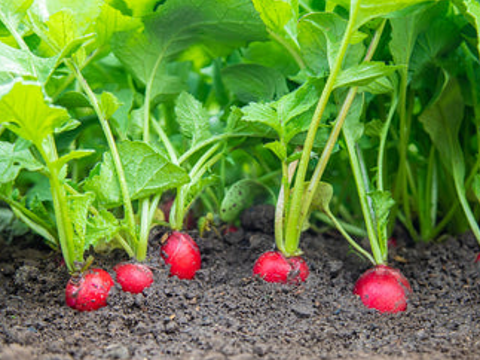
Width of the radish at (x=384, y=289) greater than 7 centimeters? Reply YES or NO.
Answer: NO
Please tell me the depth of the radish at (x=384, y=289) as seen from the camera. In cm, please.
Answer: 42.3 centimeters
